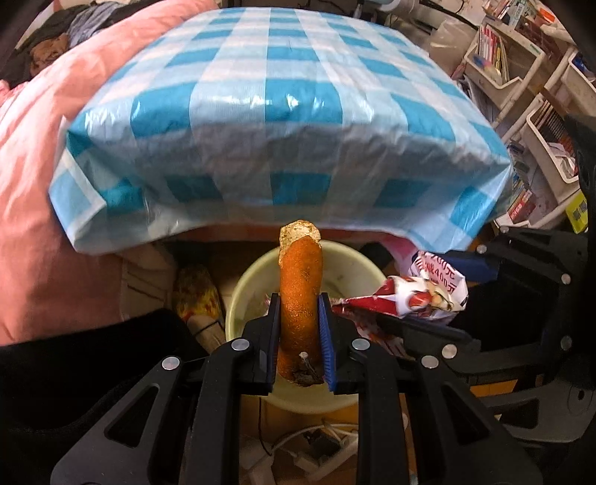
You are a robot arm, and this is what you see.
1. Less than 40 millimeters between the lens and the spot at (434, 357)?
no
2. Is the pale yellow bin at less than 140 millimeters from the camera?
no
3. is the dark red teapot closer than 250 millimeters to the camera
not in the image
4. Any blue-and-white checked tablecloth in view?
yes
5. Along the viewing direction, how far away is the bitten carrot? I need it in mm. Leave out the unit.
108
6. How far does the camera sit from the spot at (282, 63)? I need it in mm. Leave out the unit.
169
